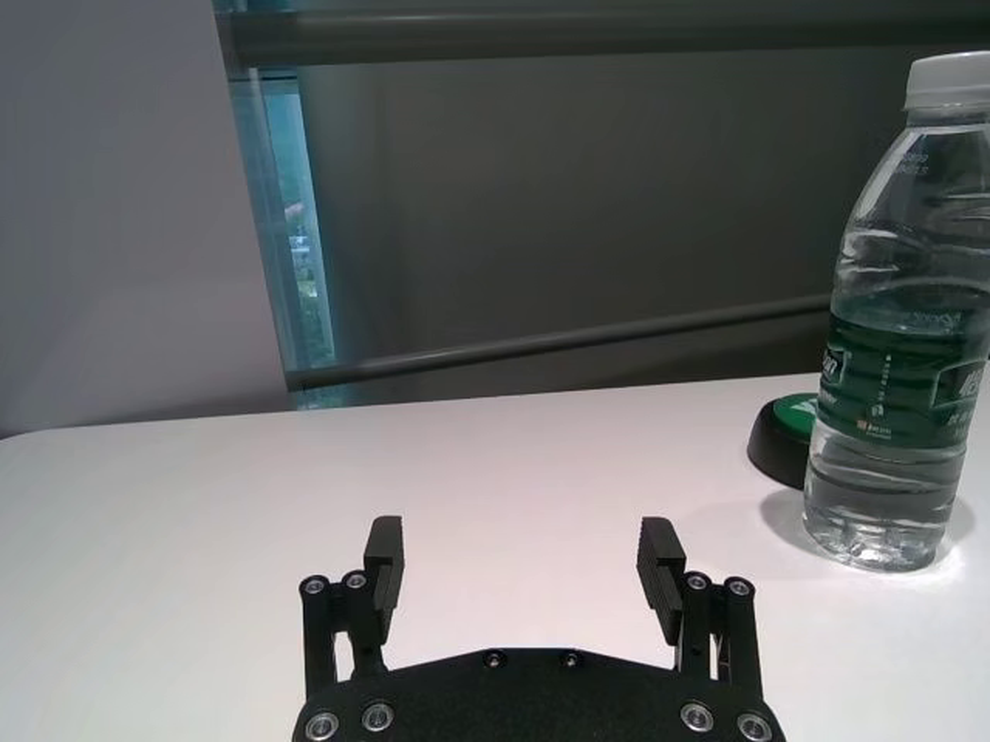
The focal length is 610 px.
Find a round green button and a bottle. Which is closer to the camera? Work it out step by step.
Round green button: pixel (795, 408), depth ≈ 38.0 cm
Bottle: pixel (908, 336), depth ≈ 25.0 cm
Comparison: 25.0 < 38.0
Answer: bottle
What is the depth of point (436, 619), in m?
0.279
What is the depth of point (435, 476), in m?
0.398
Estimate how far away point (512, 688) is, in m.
0.097
